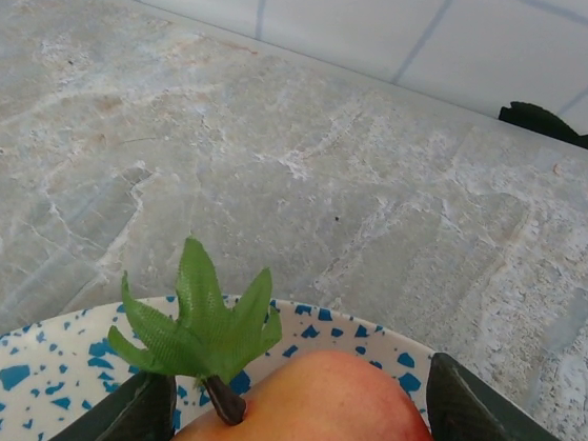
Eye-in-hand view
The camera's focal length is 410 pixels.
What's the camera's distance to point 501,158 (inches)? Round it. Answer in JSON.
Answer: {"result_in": 6}
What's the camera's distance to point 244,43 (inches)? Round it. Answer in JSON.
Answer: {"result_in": 7}
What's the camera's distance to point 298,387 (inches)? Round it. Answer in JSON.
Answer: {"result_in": 3}
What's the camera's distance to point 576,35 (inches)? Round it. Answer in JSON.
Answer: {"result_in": 6}
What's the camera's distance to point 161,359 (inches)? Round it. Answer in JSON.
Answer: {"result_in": 3}
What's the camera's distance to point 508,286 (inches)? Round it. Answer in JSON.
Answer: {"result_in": 5}
